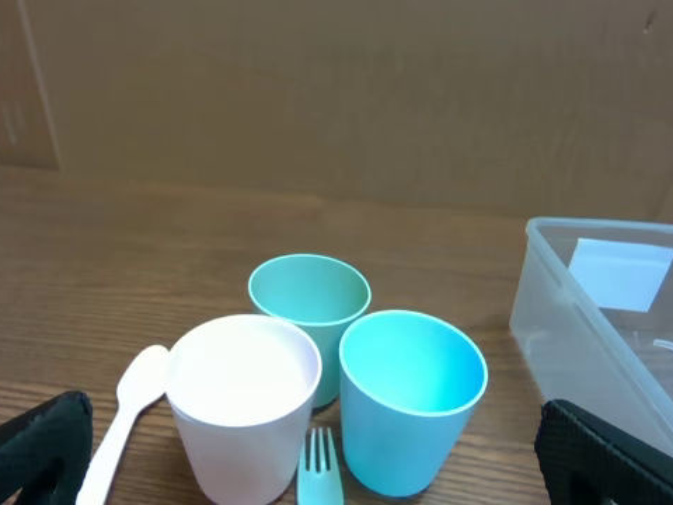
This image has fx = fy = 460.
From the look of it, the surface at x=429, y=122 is 56 centimetres from the camera.
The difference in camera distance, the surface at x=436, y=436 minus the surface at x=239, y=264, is -24 centimetres.
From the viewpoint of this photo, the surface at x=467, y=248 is 53 centimetres away.
